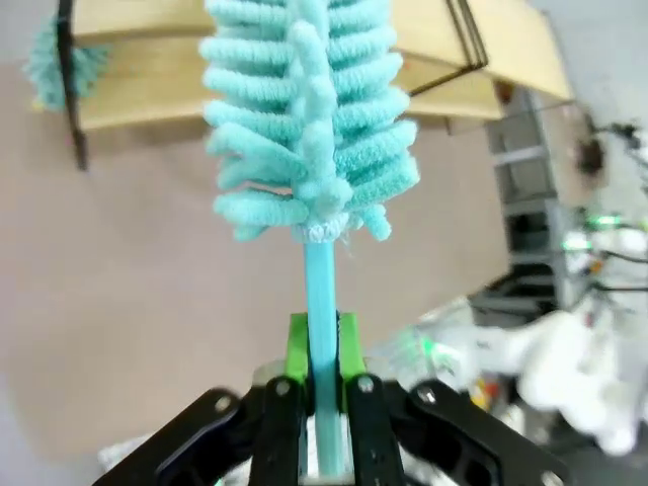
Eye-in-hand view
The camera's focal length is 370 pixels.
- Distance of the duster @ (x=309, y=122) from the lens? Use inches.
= 3.8
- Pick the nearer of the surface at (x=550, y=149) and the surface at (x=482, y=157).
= surface at (x=482, y=157)
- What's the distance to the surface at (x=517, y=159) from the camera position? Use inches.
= 69.7
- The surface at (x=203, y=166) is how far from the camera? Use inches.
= 21.1
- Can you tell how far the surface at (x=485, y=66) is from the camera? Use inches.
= 14.2
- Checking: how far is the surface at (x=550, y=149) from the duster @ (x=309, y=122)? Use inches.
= 71.7
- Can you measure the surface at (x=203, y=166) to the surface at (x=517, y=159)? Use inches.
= 70.2
